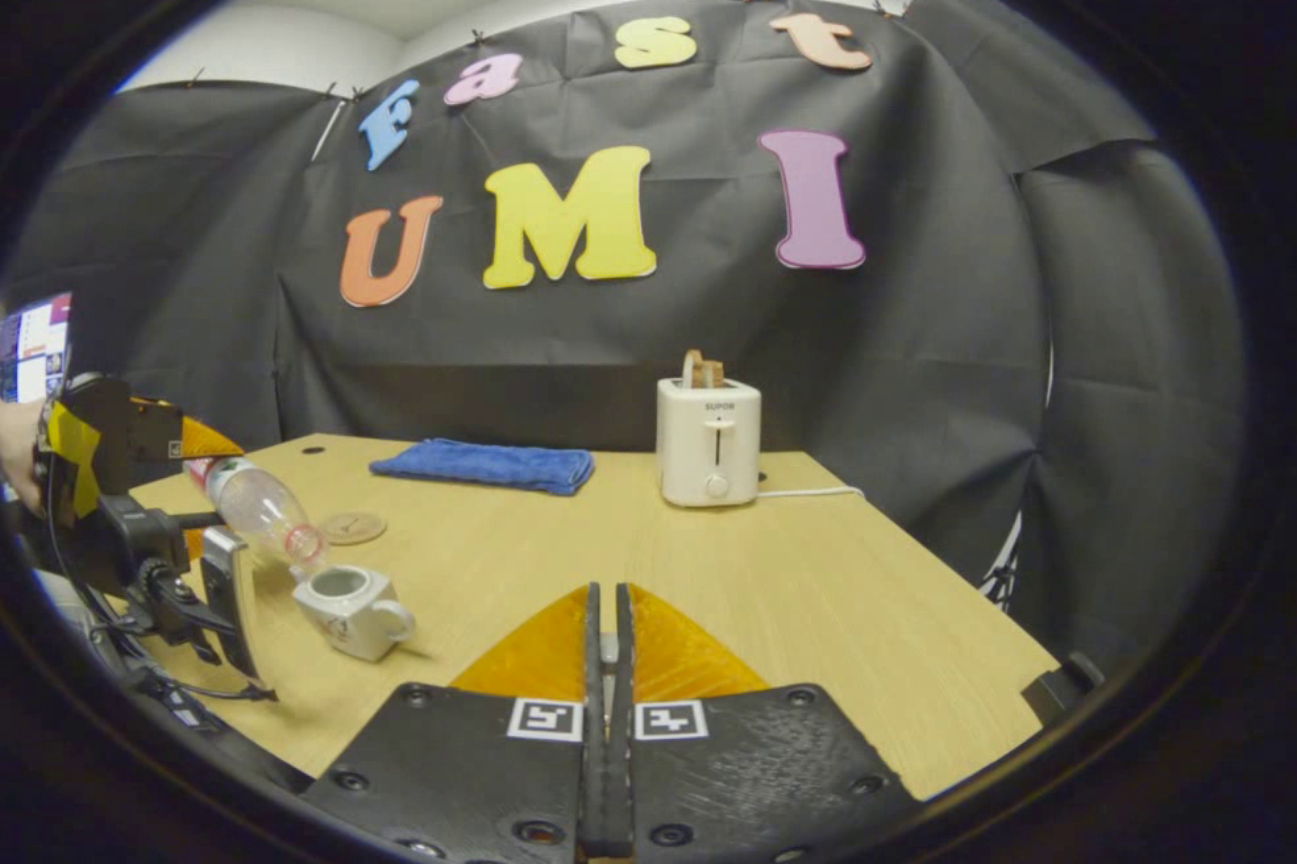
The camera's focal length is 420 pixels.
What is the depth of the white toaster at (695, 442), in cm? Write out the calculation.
Physical size: about 12.8 cm
Endpoints: (657, 442), (759, 444)
Apparent size = sqrt((759 - 657)^2 + (444 - 442)^2) = 102 px
Distance from the camera = focal length * physical size / apparent size = 420 * 12.8 / 102 = 52.7 cm
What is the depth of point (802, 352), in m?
0.662
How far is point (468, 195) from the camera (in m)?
0.812
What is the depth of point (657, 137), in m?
0.677
